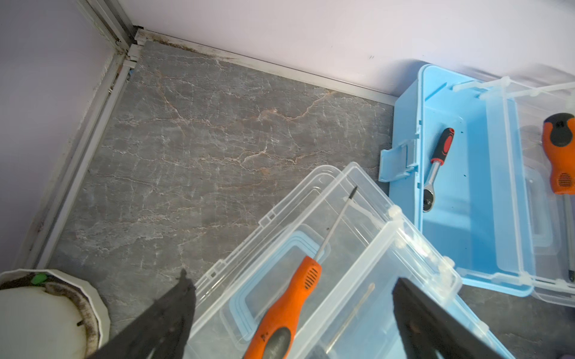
**Question:** my fingertips and the ratchet at 436,168, less than 5 inches apart? Answer yes or no.
**Answer:** no

